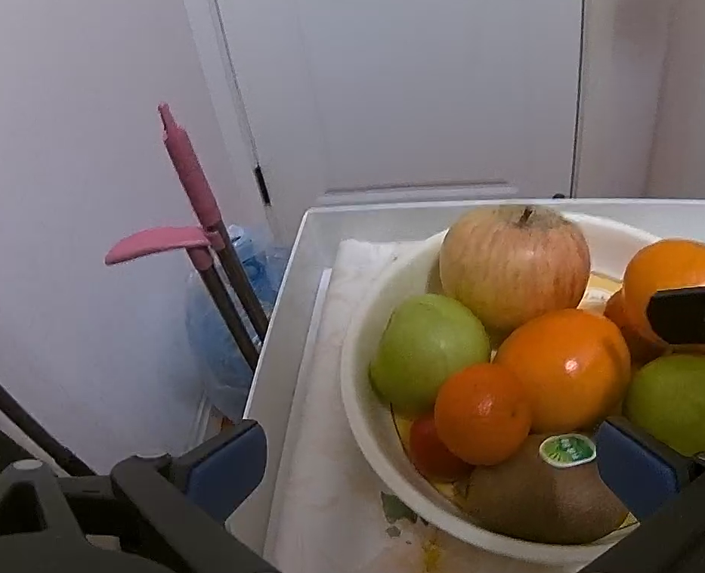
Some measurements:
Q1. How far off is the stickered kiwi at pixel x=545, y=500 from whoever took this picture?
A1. 18.3 cm.

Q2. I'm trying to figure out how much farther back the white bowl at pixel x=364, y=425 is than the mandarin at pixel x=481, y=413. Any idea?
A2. 3.8 cm.

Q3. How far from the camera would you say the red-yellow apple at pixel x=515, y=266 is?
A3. 23.9 cm.

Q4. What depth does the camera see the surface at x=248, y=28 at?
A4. 110.6 cm.

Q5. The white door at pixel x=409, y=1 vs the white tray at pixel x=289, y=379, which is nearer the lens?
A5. The white tray.

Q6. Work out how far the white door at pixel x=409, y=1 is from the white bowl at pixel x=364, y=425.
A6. 102.4 cm.

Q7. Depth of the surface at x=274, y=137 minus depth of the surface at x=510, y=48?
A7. 22.7 cm.

